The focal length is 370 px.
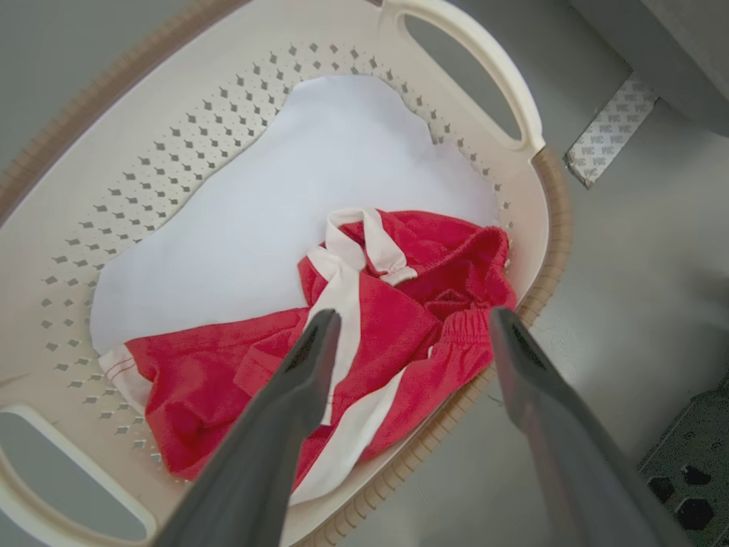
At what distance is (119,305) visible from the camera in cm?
27.0

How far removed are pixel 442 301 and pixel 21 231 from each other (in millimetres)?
236

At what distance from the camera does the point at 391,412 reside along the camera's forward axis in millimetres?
184

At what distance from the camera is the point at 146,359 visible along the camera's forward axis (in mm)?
255

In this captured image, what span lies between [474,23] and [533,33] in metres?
0.25

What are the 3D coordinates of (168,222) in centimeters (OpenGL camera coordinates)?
(-14.5, 3.7, -29.0)

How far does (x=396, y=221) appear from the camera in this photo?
0.28 meters

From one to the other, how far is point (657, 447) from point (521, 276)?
0.26 meters

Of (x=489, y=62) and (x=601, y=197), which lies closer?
(x=489, y=62)

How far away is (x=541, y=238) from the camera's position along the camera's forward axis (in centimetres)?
20.7

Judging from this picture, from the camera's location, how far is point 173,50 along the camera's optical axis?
20.2 centimetres

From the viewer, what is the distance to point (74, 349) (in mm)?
235

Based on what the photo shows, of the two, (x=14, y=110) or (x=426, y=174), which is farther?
(x=14, y=110)

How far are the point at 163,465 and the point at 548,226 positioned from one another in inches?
10.31

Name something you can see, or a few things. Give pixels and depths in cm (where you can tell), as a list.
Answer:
- basket (148,153): 23.5 cm
- red garment (405,304)

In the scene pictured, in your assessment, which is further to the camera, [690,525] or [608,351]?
[608,351]

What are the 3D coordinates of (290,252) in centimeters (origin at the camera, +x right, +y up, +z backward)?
(-5.6, 1.6, -29.5)

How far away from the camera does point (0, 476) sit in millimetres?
162
